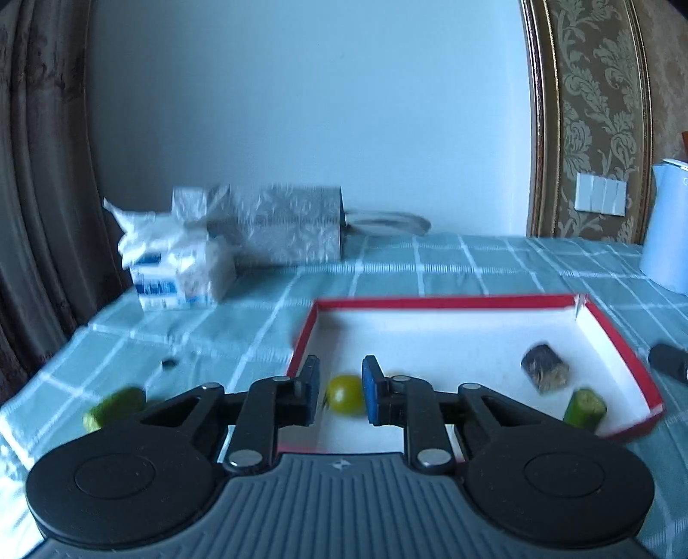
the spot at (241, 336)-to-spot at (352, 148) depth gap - 35.9 cm
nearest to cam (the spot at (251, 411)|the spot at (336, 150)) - the spot at (251, 411)
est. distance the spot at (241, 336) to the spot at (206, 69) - 72.7 cm
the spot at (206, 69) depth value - 64.2 cm
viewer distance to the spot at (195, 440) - 6.5 cm
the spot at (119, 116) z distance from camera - 70.4 cm
